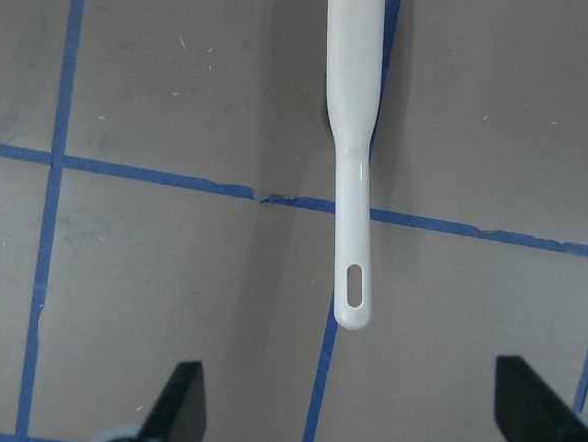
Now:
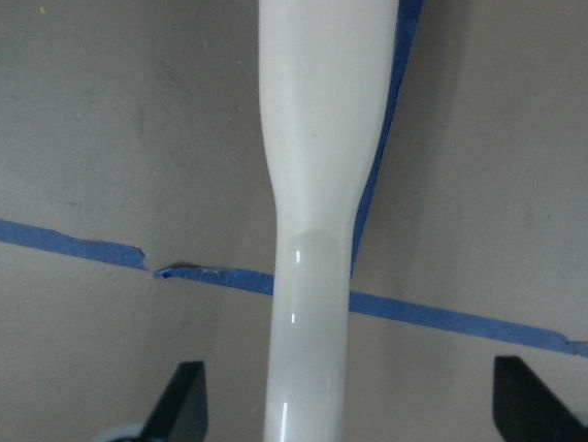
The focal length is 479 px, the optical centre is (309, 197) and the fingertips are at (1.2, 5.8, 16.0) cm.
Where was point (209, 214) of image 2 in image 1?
[289, 165]
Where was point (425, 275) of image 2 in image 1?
[401, 195]
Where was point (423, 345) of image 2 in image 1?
[402, 237]
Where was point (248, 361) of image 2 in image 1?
[307, 253]
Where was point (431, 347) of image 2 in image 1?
[407, 238]
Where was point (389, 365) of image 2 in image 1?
[385, 251]
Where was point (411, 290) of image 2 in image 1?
[393, 205]
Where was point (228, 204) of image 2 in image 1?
[298, 162]
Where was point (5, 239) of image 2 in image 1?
[181, 184]
